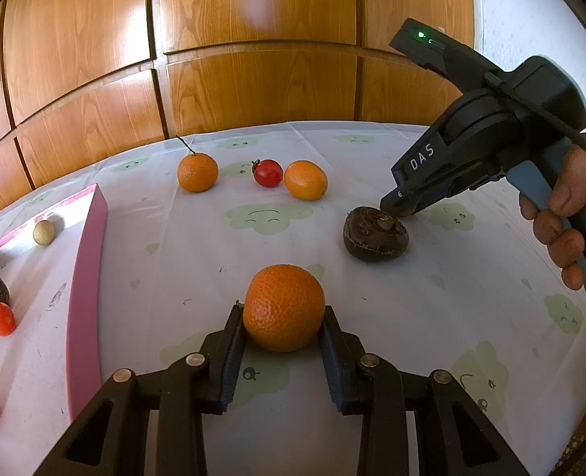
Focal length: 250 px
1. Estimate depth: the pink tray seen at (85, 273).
approx. 11.0 cm
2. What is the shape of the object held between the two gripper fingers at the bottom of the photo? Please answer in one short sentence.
The held object is roughly spherical.
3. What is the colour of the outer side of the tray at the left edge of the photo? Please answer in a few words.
Pink or dusky red.
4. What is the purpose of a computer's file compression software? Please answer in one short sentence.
It reduces the size of files so that they take up less storage space and transfer more quickly.
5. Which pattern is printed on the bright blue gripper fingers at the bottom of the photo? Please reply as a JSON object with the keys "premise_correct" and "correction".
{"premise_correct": false, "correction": "The gripper fingers at the bottom are black rather than bright blue, and no printed pattern is visible on them."}
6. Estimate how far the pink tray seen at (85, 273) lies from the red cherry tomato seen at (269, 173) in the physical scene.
approx. 17.3 cm
